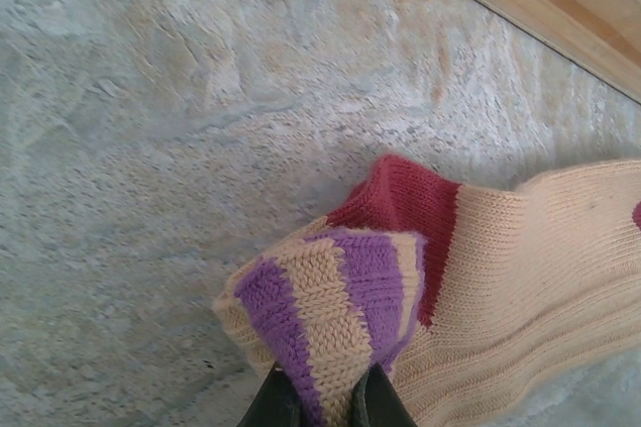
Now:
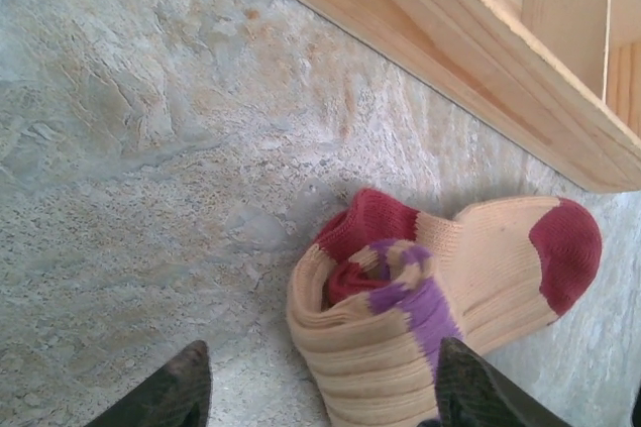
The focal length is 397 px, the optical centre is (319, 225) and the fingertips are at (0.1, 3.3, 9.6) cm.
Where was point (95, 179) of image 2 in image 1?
[157, 139]
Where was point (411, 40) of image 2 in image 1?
out of view
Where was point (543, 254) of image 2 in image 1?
out of view
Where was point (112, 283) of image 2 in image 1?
[171, 253]
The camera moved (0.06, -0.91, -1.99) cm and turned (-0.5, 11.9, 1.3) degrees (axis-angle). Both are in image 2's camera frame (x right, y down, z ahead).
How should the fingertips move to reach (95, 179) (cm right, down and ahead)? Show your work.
In image 1: (157, 139)
Lens distortion: small
With the camera's turn undone = (157, 139) rotated by (0.5, -11.9, -1.3) degrees = (47, 130)
Parallax in y = 130 - 179 = -49 px
Pixels from centre = 130 - 225 = -95 px
Depth = (focal length × move down - pixels from centre × move ahead) / parallax = (397 × (-0.91) - (-95) × (-1.99)) / (-49) = (-361.27 - 189.05) / (-49) = -550.32 / (-49) = 11.2 cm
Right of the camera = (x - centre x) × depth / focal length = (95 - 319) × 11.2 / 397 = -6.3 cm
Down from the camera = (y - centre y) × depth / focal length = (179 - 225) × 11.2 / 397 = -1.3 cm
Offset = (right, down, depth) - fingertips = (-6.3, -1.3, 11.2) - (0.1, 3.3, 9.6) = (-6.4, -4.6, 1.6) cm
If I closed now, would that point be between the fingertips? no
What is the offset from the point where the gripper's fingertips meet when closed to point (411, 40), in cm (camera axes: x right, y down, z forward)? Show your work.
In image 1: out of view, so can't triangulate
Depth ≈ 16.3 cm
Right of the camera = (x - centre x) × depth / focal length = (411 - 319) × 16.3 / 397 = 3.8 cm
Down from the camera = (y - centre y) × depth / focal length = (40 - 225) × 16.3 / 397 = -7.6 cm
Offset = (right, down, depth) - fingertips = (3.8, -7.6, 16.3) - (0.1, 3.3, 9.6) = (3.7, -10.9, 6.7) cm
If I closed now, would that point be between the fingertips? no
